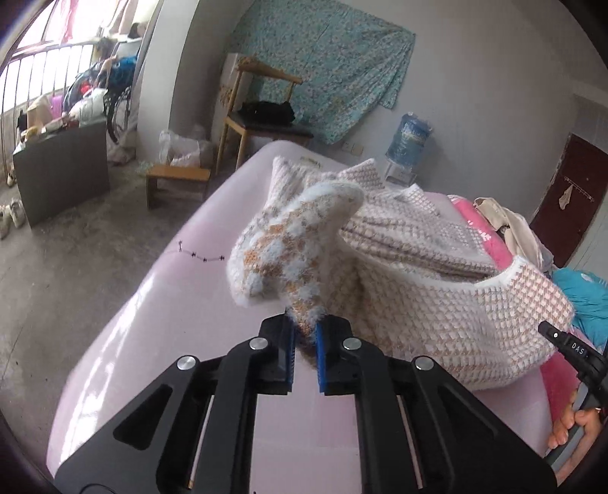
- the spot at pixel x=179, y=213/the spot at pixel x=138, y=249 closer to camera: the spot at pixel x=138, y=249
- nearer to lens (the wooden chair at pixel x=241, y=122 / the spot at pixel x=431, y=178): the wooden chair at pixel x=241, y=122
- Euclidean distance the low wooden stool at pixel x=179, y=172 to the wooden chair at pixel x=241, y=122: 36 cm
- the teal floral cloth at pixel x=327, y=64 depth from viewpoint: 137 cm
